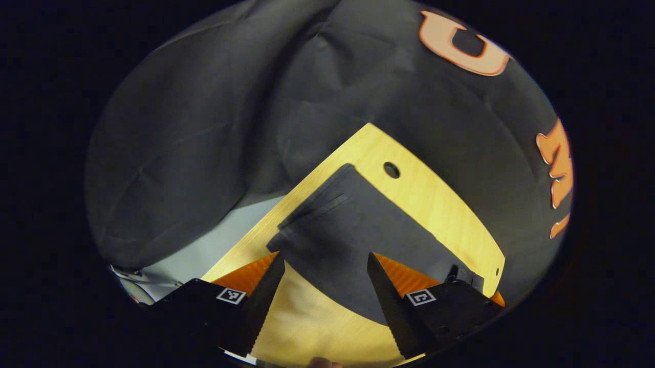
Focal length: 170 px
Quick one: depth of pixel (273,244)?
9.2in
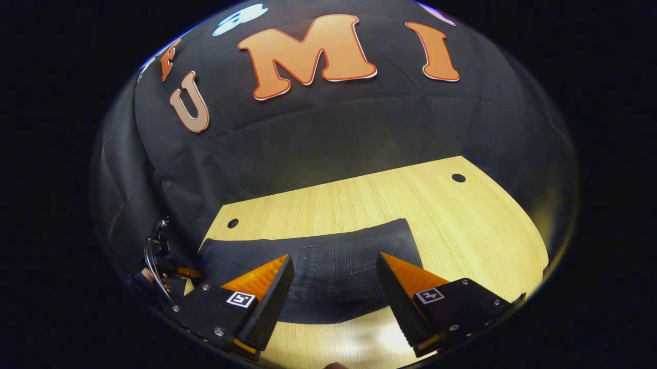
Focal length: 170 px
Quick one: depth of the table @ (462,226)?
12.4in
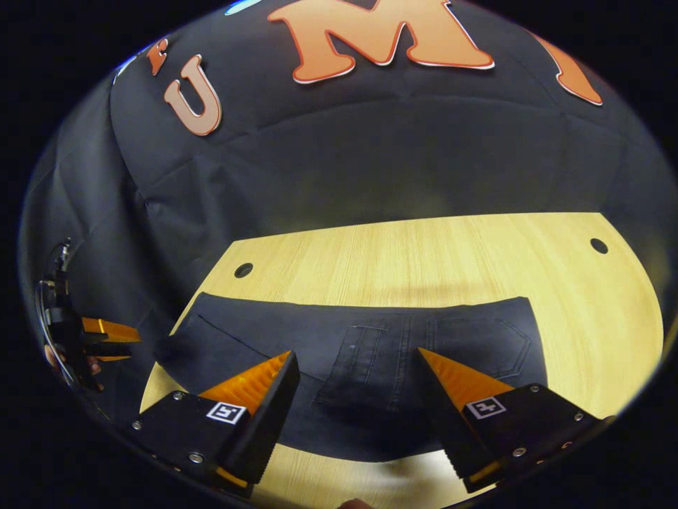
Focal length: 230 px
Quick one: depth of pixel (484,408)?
2.3in
